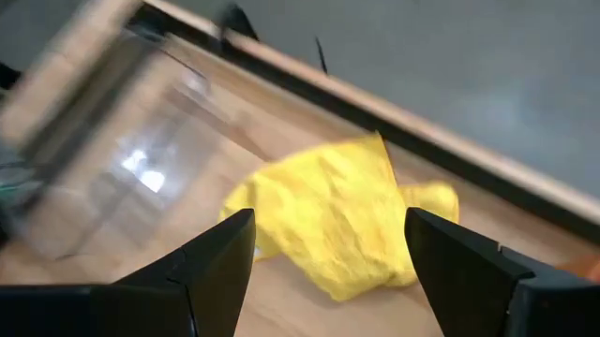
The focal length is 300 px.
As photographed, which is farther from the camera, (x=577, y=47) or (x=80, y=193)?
(x=577, y=47)

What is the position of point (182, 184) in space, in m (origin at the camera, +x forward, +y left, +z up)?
(0.403, 0.163, -0.020)

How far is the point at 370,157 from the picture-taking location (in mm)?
363

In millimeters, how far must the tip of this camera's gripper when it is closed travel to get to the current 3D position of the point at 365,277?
223

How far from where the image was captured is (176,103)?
17.38 inches

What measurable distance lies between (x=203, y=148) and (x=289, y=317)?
0.239m

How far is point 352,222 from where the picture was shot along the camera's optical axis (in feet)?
1.080

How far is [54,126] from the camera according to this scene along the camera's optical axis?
46.6cm

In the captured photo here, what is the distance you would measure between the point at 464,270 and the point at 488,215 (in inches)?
11.78

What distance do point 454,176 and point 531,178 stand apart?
75 mm

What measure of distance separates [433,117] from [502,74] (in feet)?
1.104

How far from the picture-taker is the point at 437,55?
133.1 centimetres

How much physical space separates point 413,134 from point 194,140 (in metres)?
0.285

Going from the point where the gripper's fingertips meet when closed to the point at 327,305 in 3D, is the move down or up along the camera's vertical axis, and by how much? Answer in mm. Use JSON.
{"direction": "down", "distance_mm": 129}

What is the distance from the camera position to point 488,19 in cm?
133.1

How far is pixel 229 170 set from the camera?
0.397 m

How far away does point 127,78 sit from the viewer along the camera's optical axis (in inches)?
18.60

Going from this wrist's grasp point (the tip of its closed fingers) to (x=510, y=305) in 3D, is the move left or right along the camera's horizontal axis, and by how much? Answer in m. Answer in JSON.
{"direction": "right", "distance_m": 0.030}

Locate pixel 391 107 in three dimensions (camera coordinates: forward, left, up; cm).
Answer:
(37.5, -10.6, 7.7)

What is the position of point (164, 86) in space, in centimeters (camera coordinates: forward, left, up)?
(45.5, 21.0, 12.5)

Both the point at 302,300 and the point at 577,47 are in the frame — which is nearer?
the point at 302,300

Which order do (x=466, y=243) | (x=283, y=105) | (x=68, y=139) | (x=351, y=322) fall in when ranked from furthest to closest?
(x=68, y=139)
(x=283, y=105)
(x=351, y=322)
(x=466, y=243)

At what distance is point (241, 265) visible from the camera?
0.089 metres

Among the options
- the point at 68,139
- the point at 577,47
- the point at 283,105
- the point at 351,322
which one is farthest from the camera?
the point at 577,47

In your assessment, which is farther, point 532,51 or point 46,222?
point 532,51

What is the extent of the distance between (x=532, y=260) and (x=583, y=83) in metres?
1.557

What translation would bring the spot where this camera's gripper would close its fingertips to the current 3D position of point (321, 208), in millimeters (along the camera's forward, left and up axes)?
(237, -8, -25)
